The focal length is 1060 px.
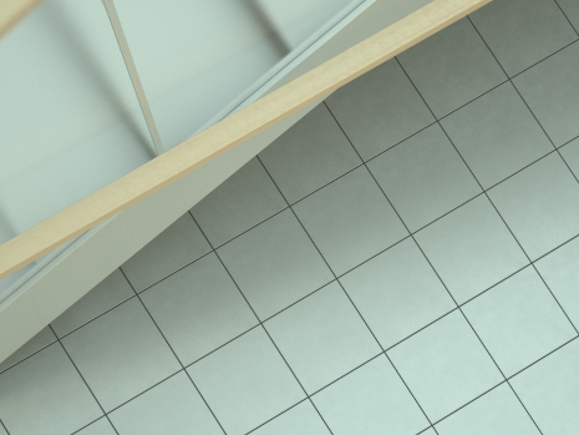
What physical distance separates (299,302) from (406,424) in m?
0.59

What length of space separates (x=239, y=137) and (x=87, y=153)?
422 millimetres

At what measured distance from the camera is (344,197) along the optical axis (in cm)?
422

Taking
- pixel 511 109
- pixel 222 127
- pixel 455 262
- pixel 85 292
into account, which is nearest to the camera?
pixel 222 127

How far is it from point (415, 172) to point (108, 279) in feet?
3.90

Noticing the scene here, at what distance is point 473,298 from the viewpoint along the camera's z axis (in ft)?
13.2

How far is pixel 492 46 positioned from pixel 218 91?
1.45m

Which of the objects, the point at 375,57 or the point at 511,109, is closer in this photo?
the point at 375,57

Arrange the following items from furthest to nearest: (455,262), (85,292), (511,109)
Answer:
(511,109)
(455,262)
(85,292)

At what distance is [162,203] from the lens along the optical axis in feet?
12.0

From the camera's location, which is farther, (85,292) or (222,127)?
(85,292)

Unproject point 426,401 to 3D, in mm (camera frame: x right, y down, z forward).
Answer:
(478, 613, 3846)

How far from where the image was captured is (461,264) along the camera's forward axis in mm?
4075

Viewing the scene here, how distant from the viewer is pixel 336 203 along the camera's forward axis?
166 inches

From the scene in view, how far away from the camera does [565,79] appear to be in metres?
4.38

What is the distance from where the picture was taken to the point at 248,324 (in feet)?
13.2

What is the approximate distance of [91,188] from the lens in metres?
3.43

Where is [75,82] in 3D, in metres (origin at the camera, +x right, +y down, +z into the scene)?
(-0.53, -0.30, 3.06)

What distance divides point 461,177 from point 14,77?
1829mm

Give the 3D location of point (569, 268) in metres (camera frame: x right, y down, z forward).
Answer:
(1.03, 0.15, 4.05)

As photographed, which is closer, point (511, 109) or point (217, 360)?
point (217, 360)

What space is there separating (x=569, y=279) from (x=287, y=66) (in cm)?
129

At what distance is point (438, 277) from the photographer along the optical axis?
406 cm
